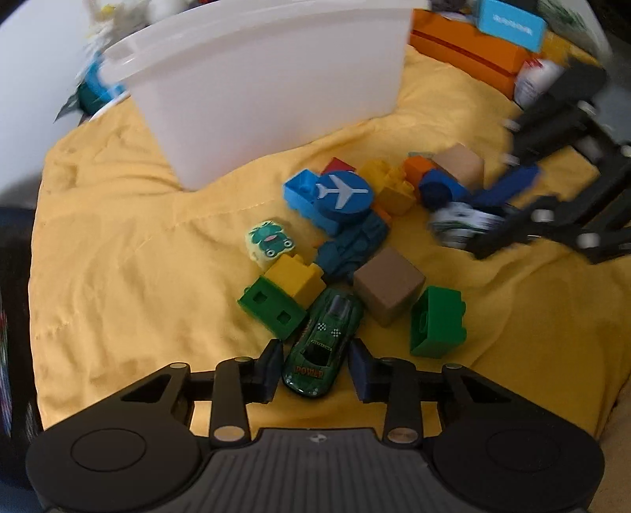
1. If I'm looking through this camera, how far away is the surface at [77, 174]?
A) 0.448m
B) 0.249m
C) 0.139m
B
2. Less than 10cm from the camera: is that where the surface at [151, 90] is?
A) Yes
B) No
B
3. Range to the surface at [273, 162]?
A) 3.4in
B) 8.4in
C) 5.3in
B
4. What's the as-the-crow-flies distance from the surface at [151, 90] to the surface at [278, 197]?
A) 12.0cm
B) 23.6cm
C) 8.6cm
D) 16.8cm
A
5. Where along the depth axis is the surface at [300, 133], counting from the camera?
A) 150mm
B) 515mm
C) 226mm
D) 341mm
C
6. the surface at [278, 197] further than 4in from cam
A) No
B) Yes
B
